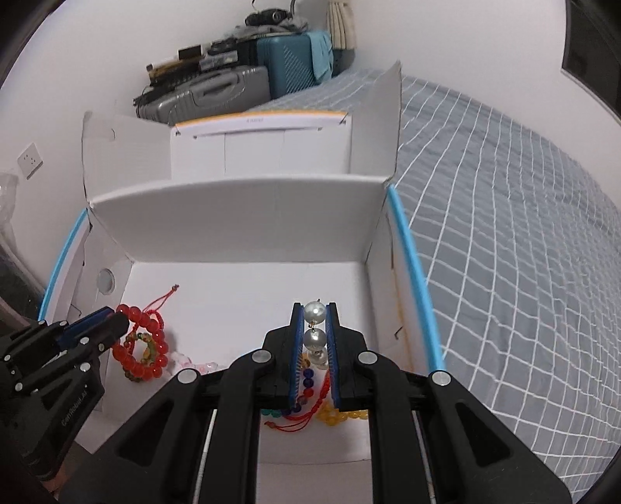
the surface at (x=322, y=316)/the surface at (x=260, y=369) closer to camera - the surface at (x=260, y=369)
which nearer the surface at (x=488, y=119) or the surface at (x=233, y=399) - the surface at (x=233, y=399)
3D dist the surface at (x=436, y=167) to the surface at (x=260, y=369) - 533mm
real distance the surface at (x=322, y=316) to the surface at (x=436, y=145) - 602mm
direct distance the surface at (x=487, y=195)–the surface at (x=488, y=119) - 540mm
depth of the surface at (x=436, y=167) - 460mm
the surface at (x=436, y=145) depth (from camera) - 526mm
